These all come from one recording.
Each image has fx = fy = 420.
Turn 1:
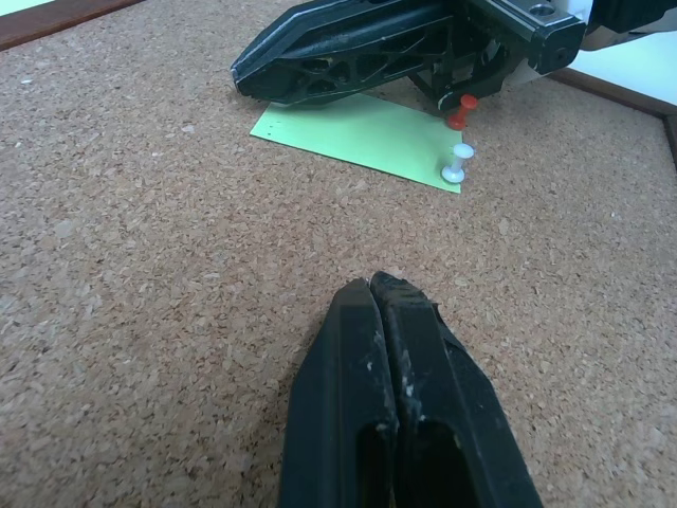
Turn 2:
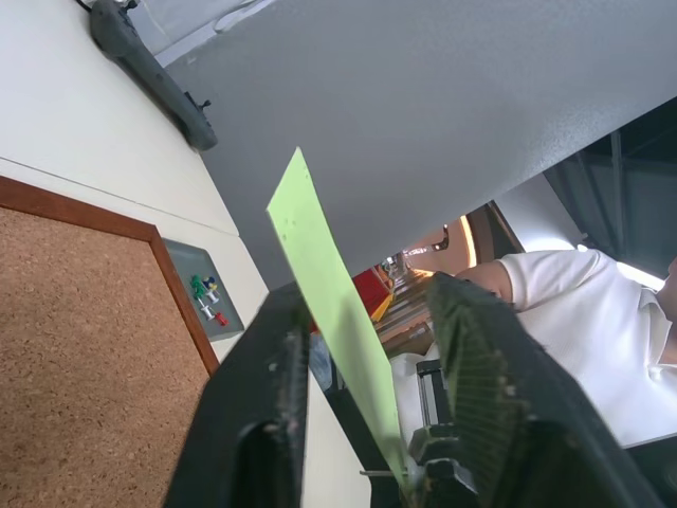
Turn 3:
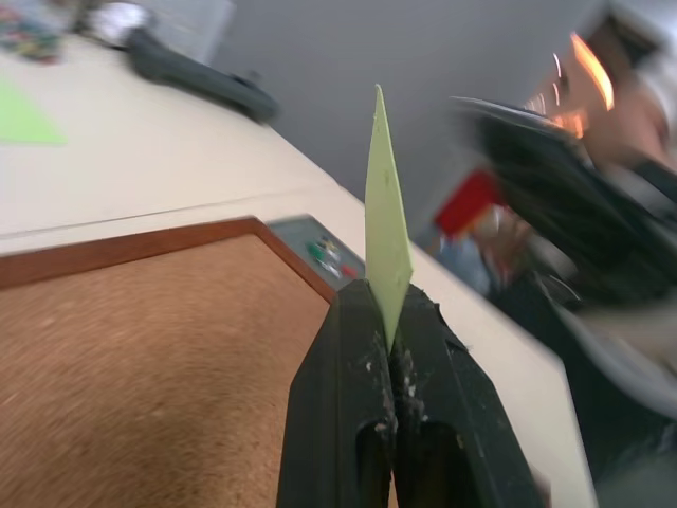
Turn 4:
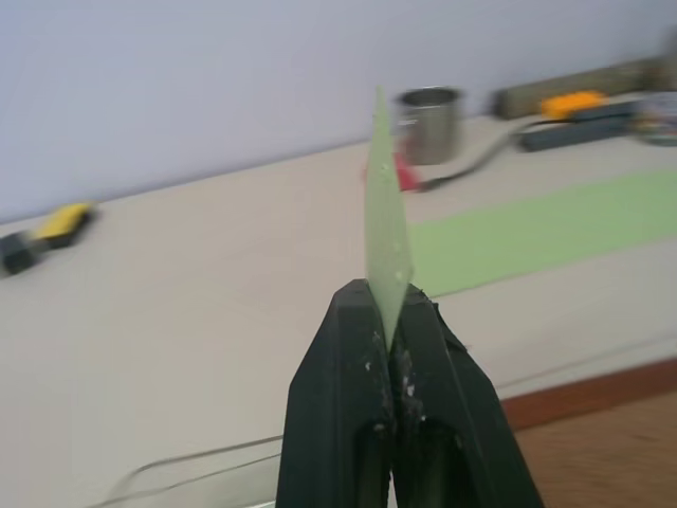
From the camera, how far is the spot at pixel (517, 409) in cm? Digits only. 22.5
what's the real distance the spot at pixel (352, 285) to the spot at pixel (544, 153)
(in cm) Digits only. 48.6
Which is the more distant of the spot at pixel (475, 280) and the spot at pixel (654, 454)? spot at pixel (475, 280)
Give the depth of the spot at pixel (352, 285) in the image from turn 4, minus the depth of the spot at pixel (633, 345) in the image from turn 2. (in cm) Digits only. -60.4
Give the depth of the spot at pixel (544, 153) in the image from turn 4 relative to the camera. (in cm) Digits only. 48.5
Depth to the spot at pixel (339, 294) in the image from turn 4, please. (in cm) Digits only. 7.7
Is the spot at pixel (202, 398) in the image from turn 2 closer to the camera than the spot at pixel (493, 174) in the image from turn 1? Yes
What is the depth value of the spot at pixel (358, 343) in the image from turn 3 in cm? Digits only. 6.6
